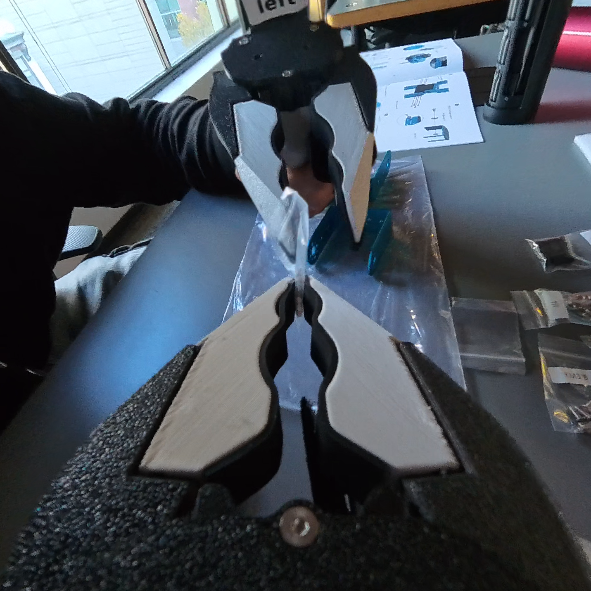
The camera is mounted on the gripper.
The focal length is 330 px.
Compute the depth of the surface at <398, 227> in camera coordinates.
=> 30.6 cm
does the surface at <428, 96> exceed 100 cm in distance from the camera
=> no
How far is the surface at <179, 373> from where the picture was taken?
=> 8.5 cm
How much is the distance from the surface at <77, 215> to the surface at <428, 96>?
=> 172.7 cm
